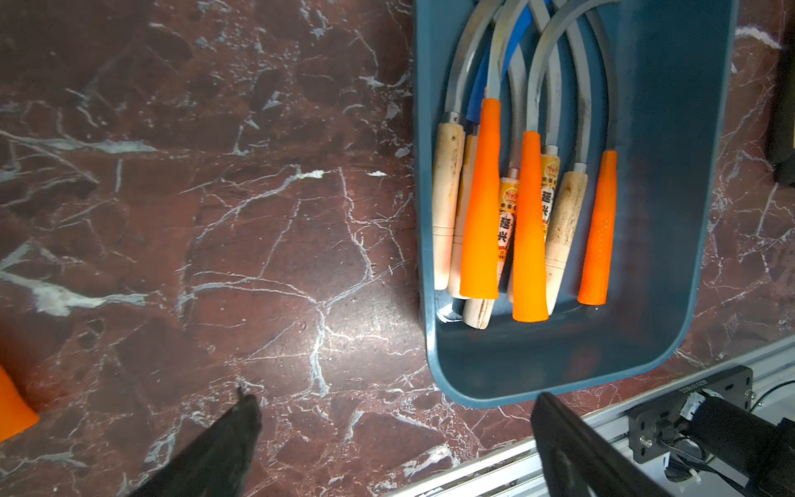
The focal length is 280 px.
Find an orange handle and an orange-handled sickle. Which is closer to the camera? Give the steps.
Orange handle: pixel (592, 295), depth ≈ 28.2 cm
Orange-handled sickle: pixel (478, 254), depth ≈ 20.7 cm
Comparison: 20.7 < 28.2
Closer to the camera: orange-handled sickle
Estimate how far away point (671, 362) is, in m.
0.356
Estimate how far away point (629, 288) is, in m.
0.287
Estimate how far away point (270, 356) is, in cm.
23.8
